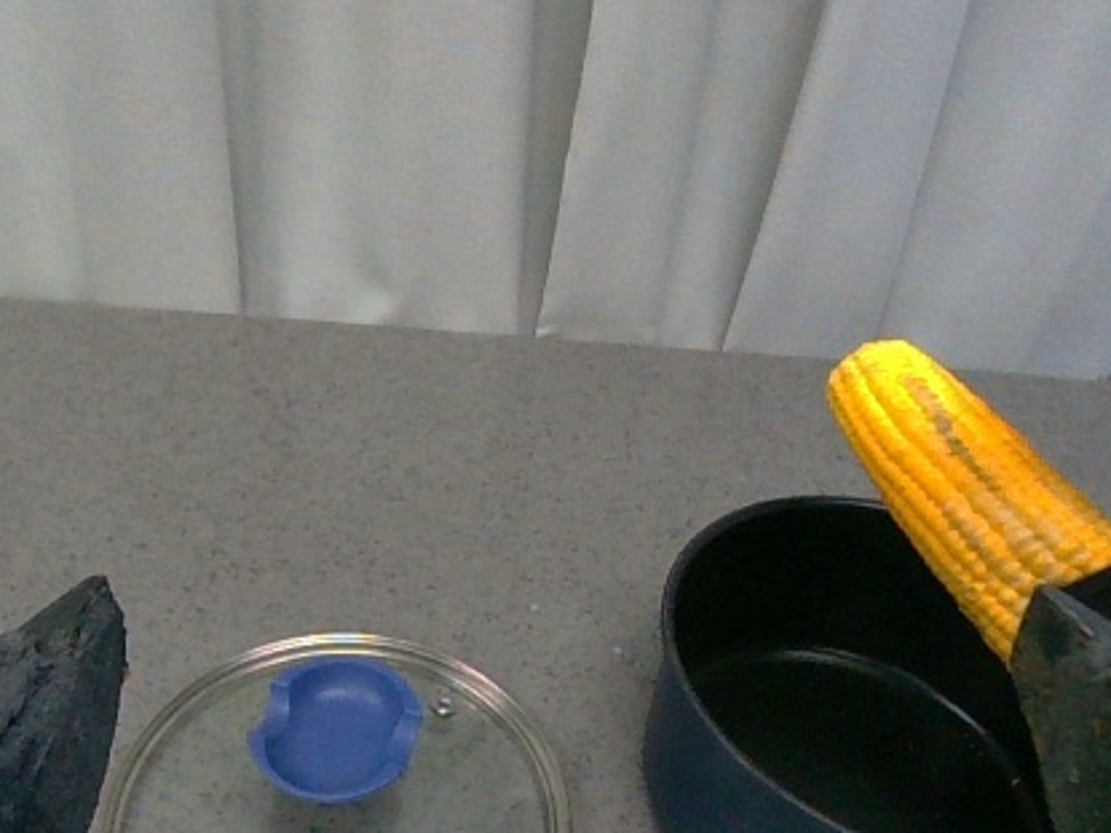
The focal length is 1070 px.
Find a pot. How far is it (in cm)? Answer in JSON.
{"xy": [841, 767], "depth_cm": 42.5}
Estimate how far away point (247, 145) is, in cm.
66.5
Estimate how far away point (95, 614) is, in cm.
9.1
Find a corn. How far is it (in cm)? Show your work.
Pixel: (994, 523)
Opposite edges: (903, 529), (1017, 431)
Apparent span = √((1017 − 903)² + (529 − 431)²) = 150 px
Actual span ≈ 4.8 cm
Depth = focal length × actual span ÷ apparent span = 1070 × 4.8 ÷ 150 = 34.2 cm
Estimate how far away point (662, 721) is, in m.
0.385
